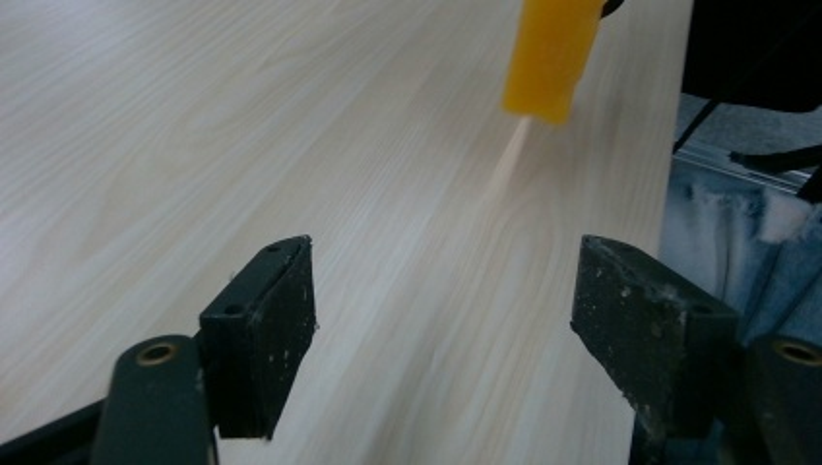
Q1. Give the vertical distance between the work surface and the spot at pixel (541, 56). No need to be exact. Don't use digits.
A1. eight centimetres

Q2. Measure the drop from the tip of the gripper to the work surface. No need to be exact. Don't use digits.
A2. seven centimetres

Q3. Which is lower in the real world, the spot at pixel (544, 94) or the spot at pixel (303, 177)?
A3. the spot at pixel (303, 177)

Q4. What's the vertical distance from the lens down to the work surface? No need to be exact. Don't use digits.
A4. seventeen centimetres

